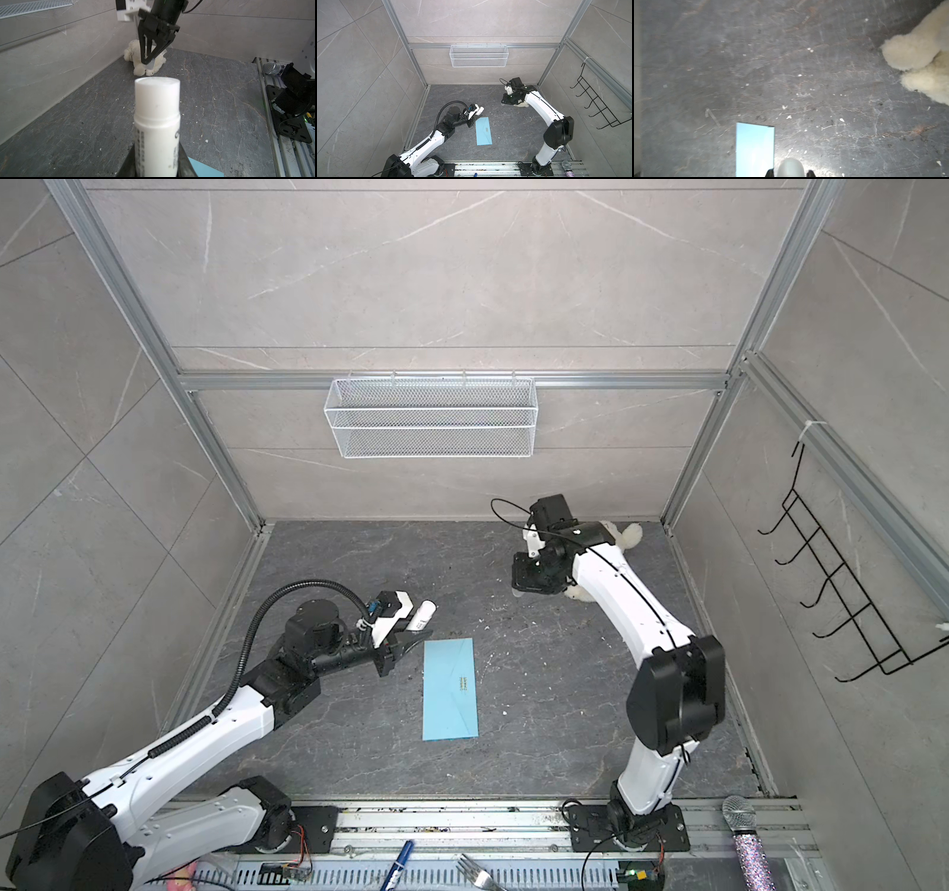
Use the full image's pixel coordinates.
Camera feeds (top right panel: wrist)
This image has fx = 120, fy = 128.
in-plane offset from the gripper axis to the white plush toy located at 938,71 (cm; count right and up as positive)	19.7, 5.1
gripper advance to level with the white plush toy located at 938,71 (cm)	10.2
